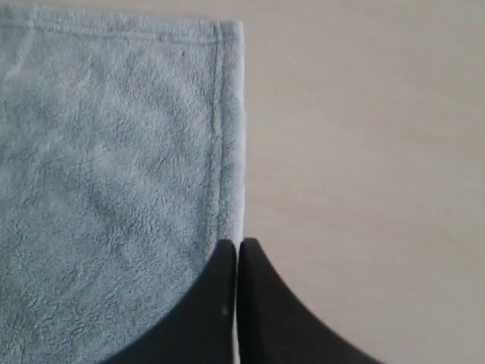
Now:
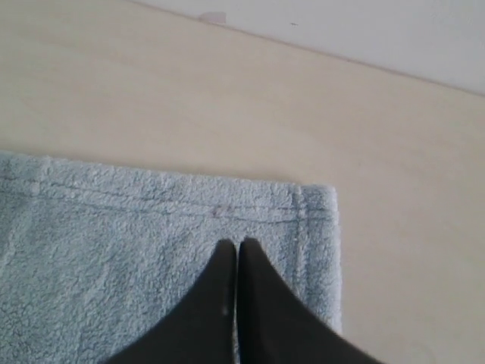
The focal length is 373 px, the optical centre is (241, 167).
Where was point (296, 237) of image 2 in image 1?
[216, 51]
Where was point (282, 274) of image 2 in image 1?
[206, 72]
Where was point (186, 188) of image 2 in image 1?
[139, 22]
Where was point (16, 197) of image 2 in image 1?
[17, 29]
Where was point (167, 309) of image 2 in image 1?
[133, 91]
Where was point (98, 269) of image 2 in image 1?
[84, 70]
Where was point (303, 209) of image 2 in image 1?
[220, 35]
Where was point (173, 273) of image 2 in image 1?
[135, 72]
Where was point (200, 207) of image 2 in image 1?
[150, 34]
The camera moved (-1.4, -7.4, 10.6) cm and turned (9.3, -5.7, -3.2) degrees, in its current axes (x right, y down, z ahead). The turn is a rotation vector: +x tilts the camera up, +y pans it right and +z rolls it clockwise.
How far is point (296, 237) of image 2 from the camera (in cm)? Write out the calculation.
Match in image 1: (216, 51)
Lens distortion: small
With the camera's turn undone = (216, 51) rotated by (-9.3, 5.7, 3.2) degrees = (258, 115)
Shift in y = 115 - 237 = -122 px
Pixels from centre = 115 - 167 = -52 px
Depth = (focal length × move down - pixels from centre × move ahead) / shift = (373 × (-7.4) - (-52) × 10.6) / (-122) = (-2760.2 - (-551.2)) / (-122) = -2209 / (-122) = 18.1 cm
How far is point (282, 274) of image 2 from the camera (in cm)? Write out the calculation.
Match in image 1: (206, 72)
Lens distortion: small
With the camera's turn undone = (206, 72) rotated by (-9.3, 5.7, 3.2) degrees = (247, 134)
Shift in y = 134 - 274 = -140 px
Pixels from centre = 134 - 167 = -33 px
Depth = (focal length × move down - pixels from centre × move ahead) / shift = (373 × (-7.4) - (-33) × 10.6) / (-140) = (-2760.2 - (-349.8)) / (-140) = -2410.4 / (-140) = 17.2 cm
